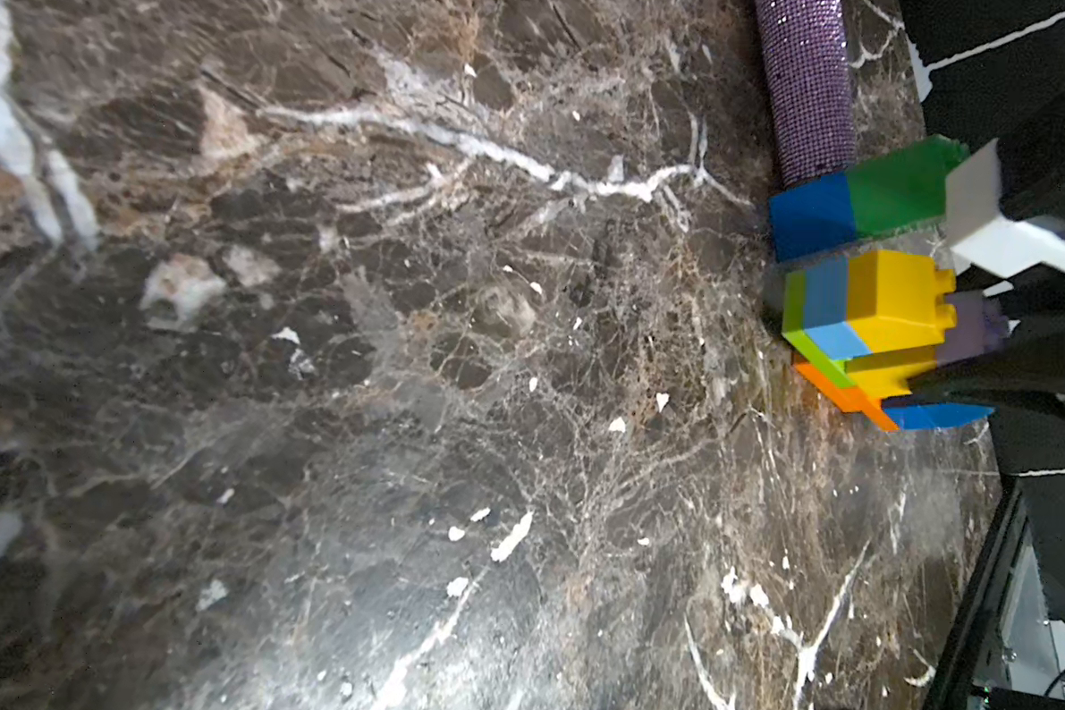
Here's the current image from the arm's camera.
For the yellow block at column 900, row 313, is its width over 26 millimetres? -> Yes
